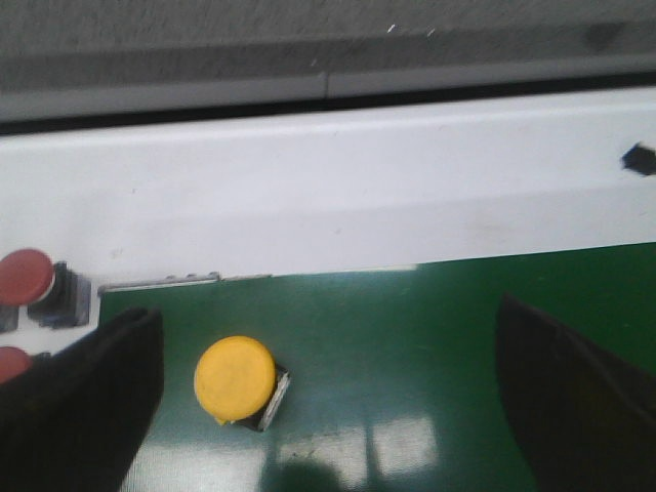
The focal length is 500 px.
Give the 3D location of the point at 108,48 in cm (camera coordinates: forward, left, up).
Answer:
(36.9, 15.9, 12.8)

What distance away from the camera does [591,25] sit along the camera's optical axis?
0.385 m

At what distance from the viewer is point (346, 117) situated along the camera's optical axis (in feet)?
1.513

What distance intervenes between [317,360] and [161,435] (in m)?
0.099

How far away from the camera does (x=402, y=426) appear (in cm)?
29.8

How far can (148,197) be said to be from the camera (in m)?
0.426

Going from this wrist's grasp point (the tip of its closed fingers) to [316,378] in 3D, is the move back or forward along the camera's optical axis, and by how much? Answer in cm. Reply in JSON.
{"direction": "forward", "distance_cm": 19.2}

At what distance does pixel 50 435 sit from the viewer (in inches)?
2.82

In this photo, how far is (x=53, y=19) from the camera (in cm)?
37.7

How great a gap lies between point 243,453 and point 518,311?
23.1cm

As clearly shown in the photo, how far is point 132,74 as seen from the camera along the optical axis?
0.393 m

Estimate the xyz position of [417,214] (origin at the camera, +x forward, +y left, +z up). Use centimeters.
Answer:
(42.3, -7.4, 0.9)

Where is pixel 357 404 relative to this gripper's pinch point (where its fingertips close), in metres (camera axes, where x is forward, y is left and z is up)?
(0.186, -0.017, -0.074)

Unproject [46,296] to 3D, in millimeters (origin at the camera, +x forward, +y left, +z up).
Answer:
(339, 187, -47)

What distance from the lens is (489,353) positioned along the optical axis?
1.032 ft

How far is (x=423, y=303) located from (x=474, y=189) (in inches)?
5.85

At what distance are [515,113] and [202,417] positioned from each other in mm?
364

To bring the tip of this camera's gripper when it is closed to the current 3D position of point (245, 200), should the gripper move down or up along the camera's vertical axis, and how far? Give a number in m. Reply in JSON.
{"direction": "up", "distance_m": 0.054}

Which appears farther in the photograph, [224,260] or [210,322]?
[224,260]

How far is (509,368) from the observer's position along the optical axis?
0.360 feet

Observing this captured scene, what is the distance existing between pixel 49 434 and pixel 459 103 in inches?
17.78

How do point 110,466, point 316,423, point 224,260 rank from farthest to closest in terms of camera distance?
point 224,260
point 316,423
point 110,466

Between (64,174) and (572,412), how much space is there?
44.5 centimetres

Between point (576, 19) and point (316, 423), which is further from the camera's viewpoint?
point (576, 19)

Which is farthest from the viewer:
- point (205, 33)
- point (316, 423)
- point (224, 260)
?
point (224, 260)

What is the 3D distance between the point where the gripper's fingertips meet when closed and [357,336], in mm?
205

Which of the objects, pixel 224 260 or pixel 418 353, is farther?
pixel 224 260
